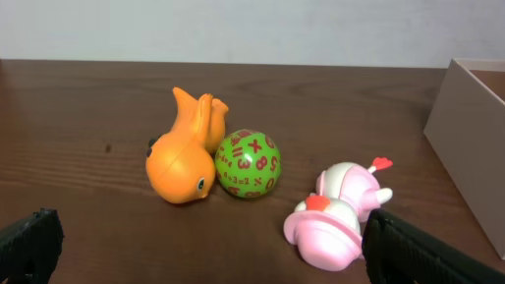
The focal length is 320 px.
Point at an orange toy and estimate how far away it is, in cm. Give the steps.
Position in the image: (179, 163)
Opposite edges: (152, 139), (212, 153)
Span in pixels = √((212 − 152)² + (153 − 139)²) = 62 px
Real span ≈ 6.1 cm
Distance = focal length × real span / span in pixels = 320 × 6.1 / 62 = 31.5 cm
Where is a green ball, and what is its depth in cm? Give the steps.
Position in the image: (247, 155)
Opposite edges: (248, 130), (248, 197)
Span in pixels = 197 − 130 = 67 px
Real span ≈ 6.4 cm
Distance = focal length × real span / span in pixels = 320 × 6.4 / 67 = 30.6 cm
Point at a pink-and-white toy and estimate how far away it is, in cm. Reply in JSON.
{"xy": [320, 227], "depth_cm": 24.4}
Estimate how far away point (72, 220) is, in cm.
31.1
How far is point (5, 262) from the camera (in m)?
0.074
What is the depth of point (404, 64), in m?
0.582
